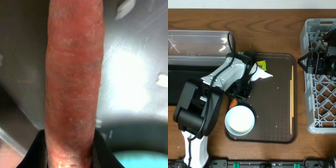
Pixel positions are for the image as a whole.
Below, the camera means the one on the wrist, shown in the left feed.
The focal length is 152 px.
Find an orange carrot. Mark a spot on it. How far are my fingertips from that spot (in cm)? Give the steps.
Where the fingertips would meet: pixel (70, 137), depth ≈ 9.5 cm
Orange carrot: pixel (72, 79), depth ≈ 5.2 cm
Ahead = object depth - fingertip depth = 5.2 - 9.5 = -4.3 cm
Right of the fingertips ≈ 0.1 cm
Down from the fingertips ≈ -3.5 cm
Total distance = √(ahead² + right² + down²) = √((-4.3)² + 0.1² + (-3.5)²) = 5.5 cm
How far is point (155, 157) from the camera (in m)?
0.113
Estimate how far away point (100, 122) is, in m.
0.095
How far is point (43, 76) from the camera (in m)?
0.073
